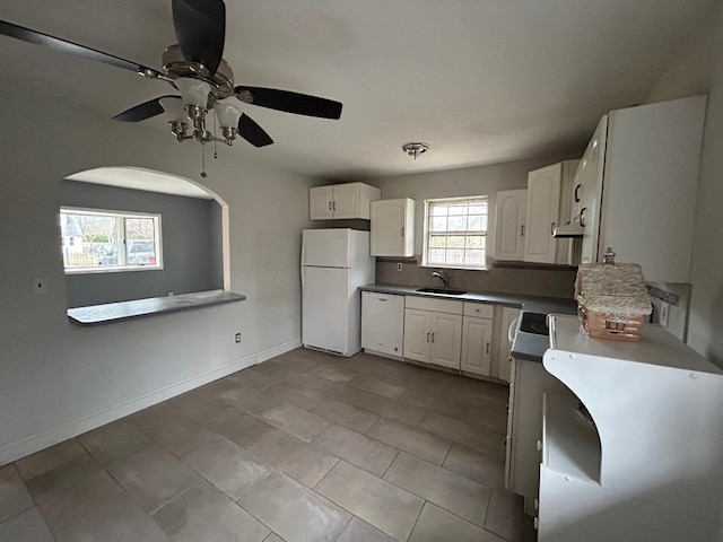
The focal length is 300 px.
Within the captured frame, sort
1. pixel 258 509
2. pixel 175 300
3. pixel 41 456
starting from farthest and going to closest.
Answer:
1. pixel 175 300
2. pixel 41 456
3. pixel 258 509

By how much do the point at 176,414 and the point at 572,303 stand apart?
3.78 m

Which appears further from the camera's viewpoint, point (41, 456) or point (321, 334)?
point (321, 334)

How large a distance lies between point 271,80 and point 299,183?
2.30 meters

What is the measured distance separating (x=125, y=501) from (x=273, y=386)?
4.75ft

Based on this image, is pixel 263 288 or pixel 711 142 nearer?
pixel 711 142

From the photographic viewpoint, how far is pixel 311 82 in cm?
181

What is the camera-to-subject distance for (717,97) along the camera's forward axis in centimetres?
112

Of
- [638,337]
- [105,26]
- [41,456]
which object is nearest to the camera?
[638,337]

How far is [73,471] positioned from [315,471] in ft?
4.95

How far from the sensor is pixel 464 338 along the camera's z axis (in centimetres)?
327

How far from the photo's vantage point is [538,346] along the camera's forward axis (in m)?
1.67

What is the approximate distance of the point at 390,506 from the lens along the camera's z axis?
1657 millimetres

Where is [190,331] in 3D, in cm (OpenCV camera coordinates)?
(-169, 60, 299)

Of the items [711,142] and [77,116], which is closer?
[711,142]

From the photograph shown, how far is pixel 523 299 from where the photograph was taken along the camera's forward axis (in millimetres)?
3146

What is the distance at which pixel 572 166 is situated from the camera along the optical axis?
98.4 inches

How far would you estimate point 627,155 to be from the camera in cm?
130

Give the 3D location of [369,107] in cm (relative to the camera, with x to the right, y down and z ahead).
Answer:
(6, -114, 211)

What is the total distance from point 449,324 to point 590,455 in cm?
227

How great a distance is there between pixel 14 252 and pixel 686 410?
3375mm

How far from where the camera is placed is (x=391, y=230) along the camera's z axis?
3939 millimetres

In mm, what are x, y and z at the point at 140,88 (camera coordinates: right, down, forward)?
(-1387, -1146, 1900)
